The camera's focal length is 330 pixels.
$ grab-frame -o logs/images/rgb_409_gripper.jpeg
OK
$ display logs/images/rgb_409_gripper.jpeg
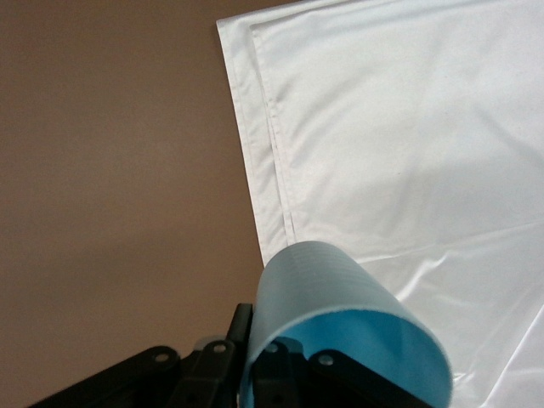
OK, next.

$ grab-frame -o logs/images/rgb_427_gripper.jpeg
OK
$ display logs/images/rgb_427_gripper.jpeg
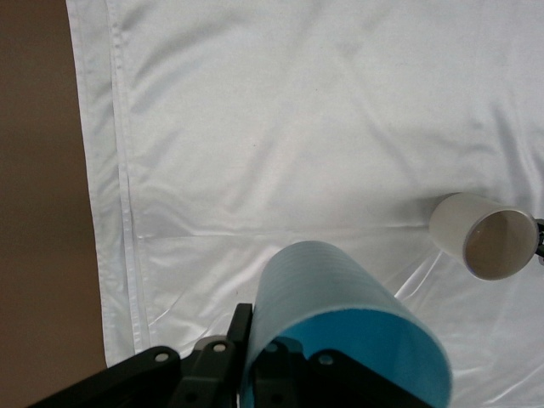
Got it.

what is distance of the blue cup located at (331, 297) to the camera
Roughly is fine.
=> Roughly 0.12 m.
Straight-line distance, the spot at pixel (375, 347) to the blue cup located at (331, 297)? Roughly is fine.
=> Roughly 0.07 m.
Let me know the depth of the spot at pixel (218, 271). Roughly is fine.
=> Roughly 0.47 m.
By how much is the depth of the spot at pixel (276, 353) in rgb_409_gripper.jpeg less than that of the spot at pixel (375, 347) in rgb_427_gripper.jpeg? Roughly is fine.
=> 0.05 m.
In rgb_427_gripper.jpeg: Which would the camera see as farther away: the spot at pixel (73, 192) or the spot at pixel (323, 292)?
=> The spot at pixel (73, 192).
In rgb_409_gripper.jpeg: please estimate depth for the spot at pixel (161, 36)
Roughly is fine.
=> Roughly 0.43 m.
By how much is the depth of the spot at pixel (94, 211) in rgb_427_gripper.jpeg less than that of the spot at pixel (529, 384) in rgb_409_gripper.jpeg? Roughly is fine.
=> 0.10 m.
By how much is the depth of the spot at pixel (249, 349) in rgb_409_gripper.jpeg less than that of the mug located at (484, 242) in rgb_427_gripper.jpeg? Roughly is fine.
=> 0.30 m.
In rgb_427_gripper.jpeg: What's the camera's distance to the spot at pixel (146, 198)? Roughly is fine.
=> Roughly 0.43 m.
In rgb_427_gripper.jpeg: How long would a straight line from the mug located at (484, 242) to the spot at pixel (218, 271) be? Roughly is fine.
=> Roughly 0.36 m.
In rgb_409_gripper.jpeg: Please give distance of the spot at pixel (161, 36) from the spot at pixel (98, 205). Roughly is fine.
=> Roughly 0.25 m.
